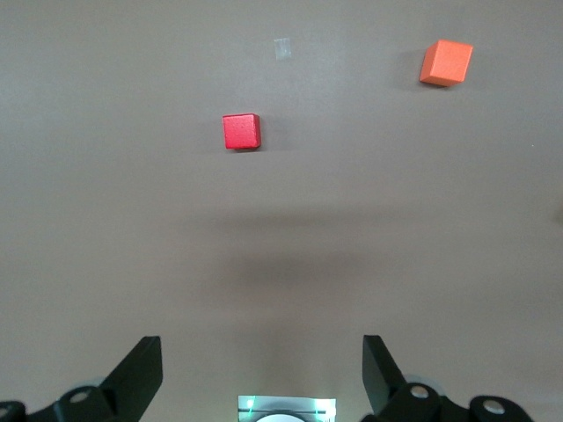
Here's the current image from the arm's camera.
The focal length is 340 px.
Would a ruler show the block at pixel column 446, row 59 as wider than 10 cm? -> No.
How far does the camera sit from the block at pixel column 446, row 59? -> About 48.2 cm.
